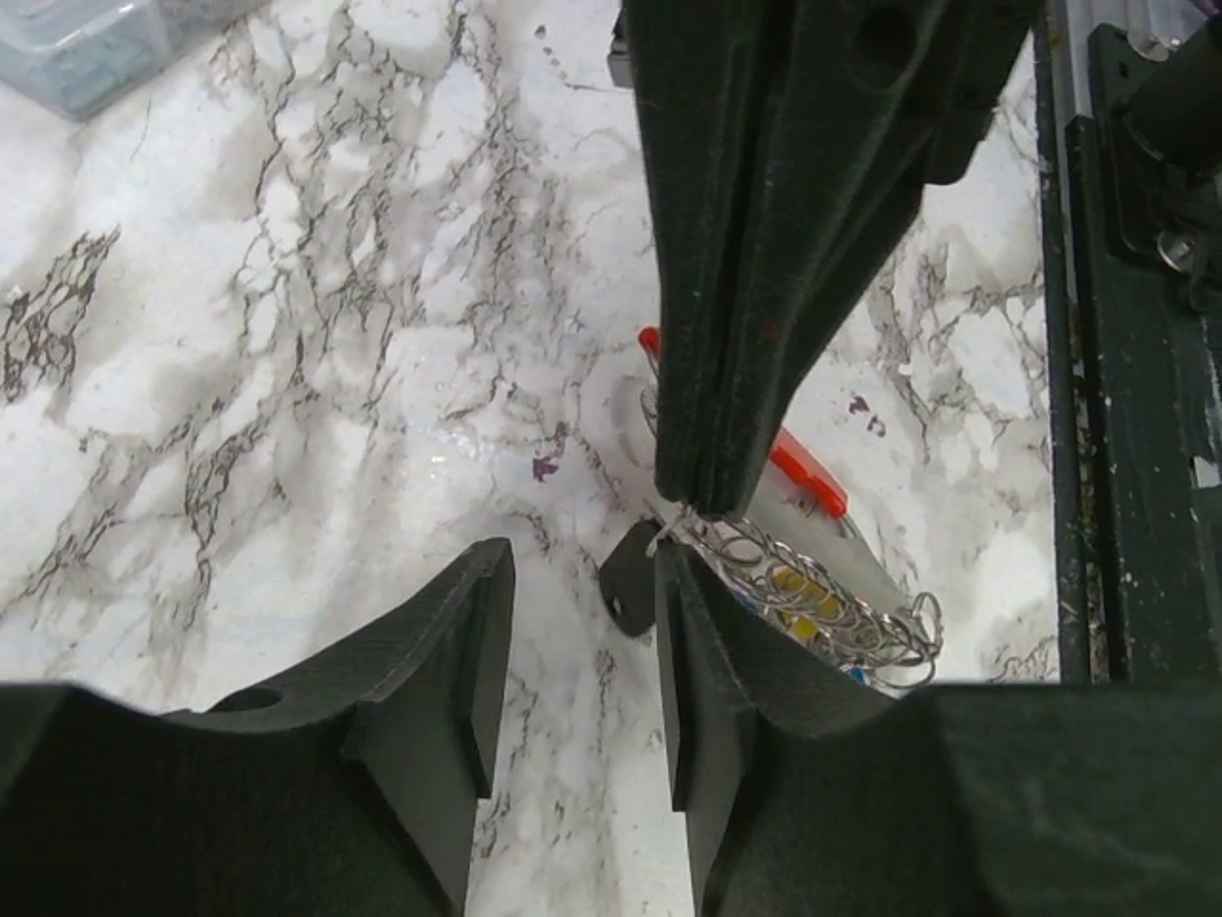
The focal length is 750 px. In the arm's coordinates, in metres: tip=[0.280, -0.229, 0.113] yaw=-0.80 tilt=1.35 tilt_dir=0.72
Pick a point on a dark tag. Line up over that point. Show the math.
Dark tag: at (627, 574)
Where the gripper would land: (530, 667)
Offset right in the picture ≈ 0.030 m
Offset up in the picture ≈ 0.031 m
Picture right, in the arm's axes = (cos(yaw), sin(yaw)) = (cos(-0.80), sin(-0.80)) = (0.697, -0.717)
Picture up, in the arm's axes = (-sin(yaw), cos(yaw)) = (0.717, 0.697)
Move = offset right × picture right + offset up × picture up = 0.030 × (0.697, -0.717) + 0.031 × (0.717, 0.697) = (0.043, 0.000) m
Goal = tip + move = (0.280, -0.229) + (0.043, 0.000) = (0.323, -0.229) m
Length of the move = √(0.043² + 0.000²) = 0.043 m
Lined up before moving (within 0.02 m)? 0.043 ≥ 0.02, so no
